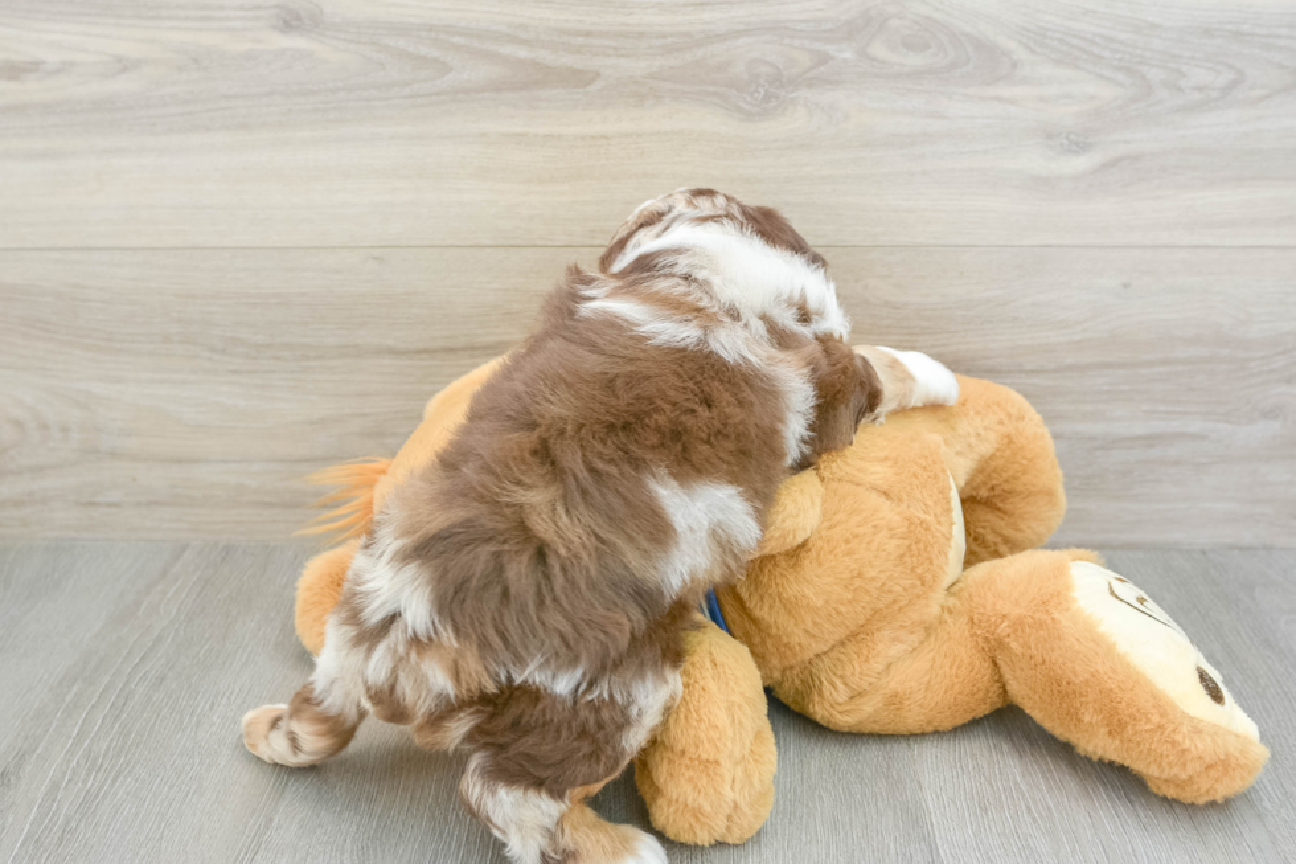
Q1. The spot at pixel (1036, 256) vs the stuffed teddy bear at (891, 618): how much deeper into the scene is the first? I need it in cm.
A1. 13

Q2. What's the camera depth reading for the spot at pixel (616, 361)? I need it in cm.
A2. 63

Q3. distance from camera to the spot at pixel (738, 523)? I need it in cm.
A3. 63

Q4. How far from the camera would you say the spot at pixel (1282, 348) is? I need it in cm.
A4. 86

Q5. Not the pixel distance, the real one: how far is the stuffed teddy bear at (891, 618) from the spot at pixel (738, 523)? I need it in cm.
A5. 13

